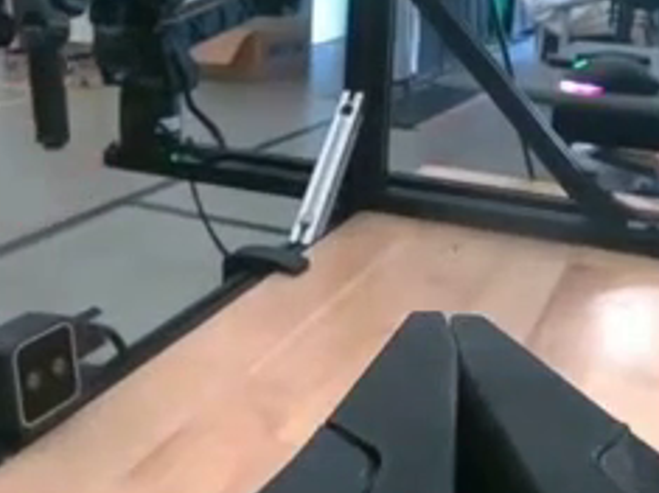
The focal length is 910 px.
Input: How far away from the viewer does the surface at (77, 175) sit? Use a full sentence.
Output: The surface at (77, 175) appears at a camera distance of 366.0 cm.
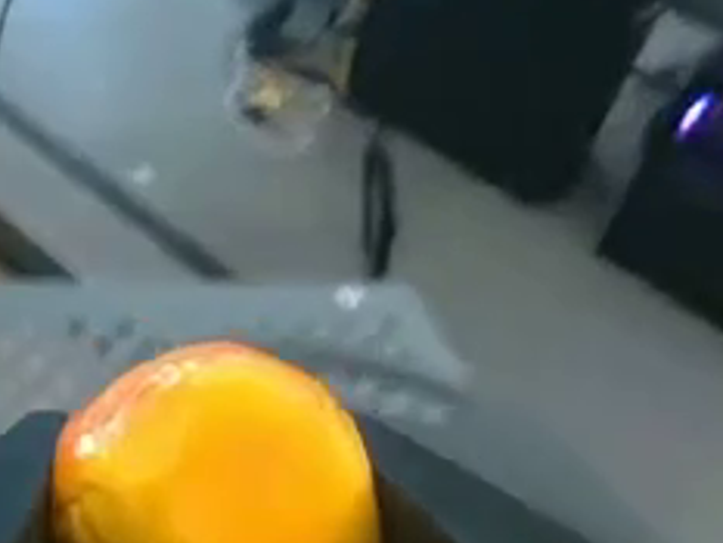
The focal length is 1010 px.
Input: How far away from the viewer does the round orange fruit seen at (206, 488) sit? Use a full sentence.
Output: The round orange fruit seen at (206, 488) appears at a camera distance of 8.9 cm.
